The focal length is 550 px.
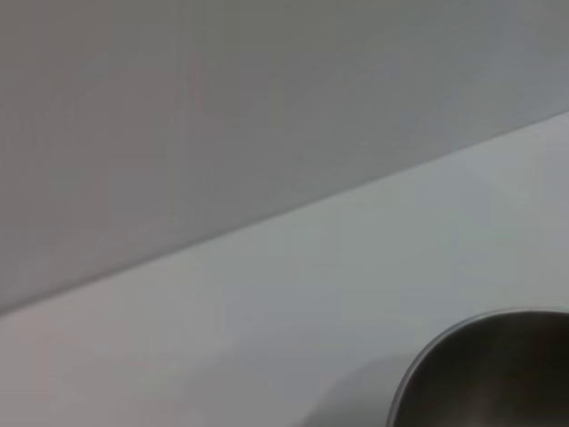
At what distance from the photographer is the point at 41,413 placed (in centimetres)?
32.5

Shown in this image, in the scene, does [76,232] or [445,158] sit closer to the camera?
[76,232]

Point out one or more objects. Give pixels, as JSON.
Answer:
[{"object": "bowl", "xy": [492, 377]}]

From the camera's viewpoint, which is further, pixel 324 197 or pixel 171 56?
pixel 324 197

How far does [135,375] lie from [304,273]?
14.1 centimetres

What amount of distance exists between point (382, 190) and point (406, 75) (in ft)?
0.375

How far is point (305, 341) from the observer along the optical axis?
1.235 ft

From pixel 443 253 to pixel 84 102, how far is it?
0.972 ft

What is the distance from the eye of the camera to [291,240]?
1.449 ft

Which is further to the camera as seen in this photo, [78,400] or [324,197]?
[324,197]

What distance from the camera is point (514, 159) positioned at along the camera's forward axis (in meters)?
0.554

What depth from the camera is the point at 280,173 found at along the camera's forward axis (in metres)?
0.412

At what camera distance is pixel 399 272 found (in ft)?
1.409

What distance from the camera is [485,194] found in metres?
0.509

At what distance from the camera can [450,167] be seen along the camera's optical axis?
1.745ft

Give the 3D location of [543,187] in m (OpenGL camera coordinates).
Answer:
(0.240, 0.024, -0.525)

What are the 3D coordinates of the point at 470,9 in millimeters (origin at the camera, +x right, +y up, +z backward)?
(135, 149, -411)

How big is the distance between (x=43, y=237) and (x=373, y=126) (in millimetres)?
252
